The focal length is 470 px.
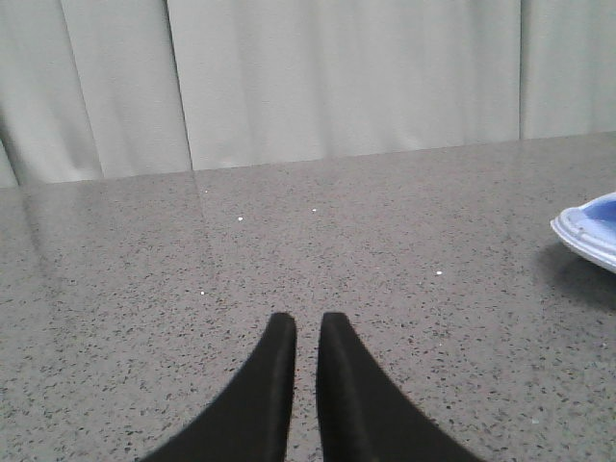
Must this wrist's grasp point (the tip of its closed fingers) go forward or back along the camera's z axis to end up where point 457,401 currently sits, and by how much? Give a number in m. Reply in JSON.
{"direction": "forward", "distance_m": 0.105}

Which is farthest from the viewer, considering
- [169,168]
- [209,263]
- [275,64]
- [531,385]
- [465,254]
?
[169,168]

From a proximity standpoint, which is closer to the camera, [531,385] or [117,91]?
[531,385]

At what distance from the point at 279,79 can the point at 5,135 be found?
1.211ft

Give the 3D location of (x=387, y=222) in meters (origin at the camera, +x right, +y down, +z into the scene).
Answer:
(0.070, 0.010, 0.421)

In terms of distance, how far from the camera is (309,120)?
627 mm

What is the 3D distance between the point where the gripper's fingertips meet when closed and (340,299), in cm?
19.7

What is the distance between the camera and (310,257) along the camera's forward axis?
372 mm

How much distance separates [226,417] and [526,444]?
0.571 ft

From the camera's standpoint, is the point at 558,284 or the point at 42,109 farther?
the point at 42,109

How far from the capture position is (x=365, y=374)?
8.5cm

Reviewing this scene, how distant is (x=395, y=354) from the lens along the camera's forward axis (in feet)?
0.838

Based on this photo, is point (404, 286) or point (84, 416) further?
point (404, 286)

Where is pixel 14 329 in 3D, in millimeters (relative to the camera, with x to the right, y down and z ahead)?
(-195, 78, 319)

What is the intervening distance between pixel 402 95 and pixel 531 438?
0.489 meters

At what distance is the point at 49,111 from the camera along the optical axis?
0.615 metres

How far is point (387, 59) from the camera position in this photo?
609 mm

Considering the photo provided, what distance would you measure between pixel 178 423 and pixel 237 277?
13.7 cm

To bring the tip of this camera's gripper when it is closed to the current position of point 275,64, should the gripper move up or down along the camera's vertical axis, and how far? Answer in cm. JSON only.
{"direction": "up", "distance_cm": 21.8}

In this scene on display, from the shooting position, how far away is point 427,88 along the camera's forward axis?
2.014 ft

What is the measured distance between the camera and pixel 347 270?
34.5 centimetres

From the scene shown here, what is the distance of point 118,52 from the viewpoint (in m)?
0.583

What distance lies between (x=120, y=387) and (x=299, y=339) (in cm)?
9.9

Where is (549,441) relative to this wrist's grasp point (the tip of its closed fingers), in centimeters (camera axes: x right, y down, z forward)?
(9.9, 6.1, 8.0)

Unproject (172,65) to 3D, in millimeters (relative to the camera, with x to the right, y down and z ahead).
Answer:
(-169, -181, 592)

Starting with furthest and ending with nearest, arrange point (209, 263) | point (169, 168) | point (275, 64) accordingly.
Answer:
point (169, 168) → point (275, 64) → point (209, 263)

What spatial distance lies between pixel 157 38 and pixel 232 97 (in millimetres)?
111
